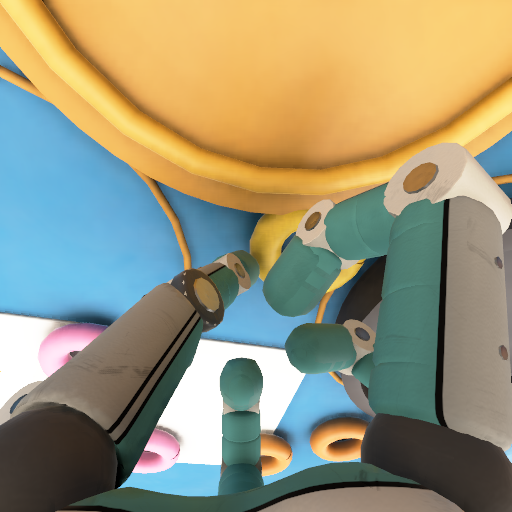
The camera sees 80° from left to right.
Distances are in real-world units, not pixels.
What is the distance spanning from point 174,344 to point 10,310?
0.565 ft

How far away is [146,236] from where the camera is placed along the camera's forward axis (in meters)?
0.153

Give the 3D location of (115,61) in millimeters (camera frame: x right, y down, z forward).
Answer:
(-45, -62, 96)

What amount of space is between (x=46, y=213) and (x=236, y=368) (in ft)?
0.377

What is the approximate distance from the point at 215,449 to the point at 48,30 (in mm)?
311

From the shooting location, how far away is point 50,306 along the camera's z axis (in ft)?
0.581

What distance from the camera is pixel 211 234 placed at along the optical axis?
15.4 cm

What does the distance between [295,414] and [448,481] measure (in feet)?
0.809

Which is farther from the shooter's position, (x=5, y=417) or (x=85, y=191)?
(x=85, y=191)

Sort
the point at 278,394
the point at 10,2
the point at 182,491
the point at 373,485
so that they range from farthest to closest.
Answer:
the point at 182,491
the point at 278,394
the point at 10,2
the point at 373,485

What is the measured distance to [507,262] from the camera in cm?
16.4

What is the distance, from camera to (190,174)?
0.119 metres

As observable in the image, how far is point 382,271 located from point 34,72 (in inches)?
6.48

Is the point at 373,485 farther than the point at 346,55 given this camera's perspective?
No

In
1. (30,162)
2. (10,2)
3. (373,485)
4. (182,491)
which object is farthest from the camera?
(182,491)

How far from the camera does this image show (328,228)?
0.083 m

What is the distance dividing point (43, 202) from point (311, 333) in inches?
5.27

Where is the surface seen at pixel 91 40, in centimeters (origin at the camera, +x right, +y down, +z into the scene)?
(-5.1, -6.6, 9.3)

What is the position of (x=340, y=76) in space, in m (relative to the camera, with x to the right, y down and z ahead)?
(0.028, -0.060, 0.101)

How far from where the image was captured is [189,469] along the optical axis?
30.8 cm

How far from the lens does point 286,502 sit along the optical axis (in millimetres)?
32

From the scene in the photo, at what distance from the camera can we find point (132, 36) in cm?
9.3

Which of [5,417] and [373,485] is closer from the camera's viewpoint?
[373,485]
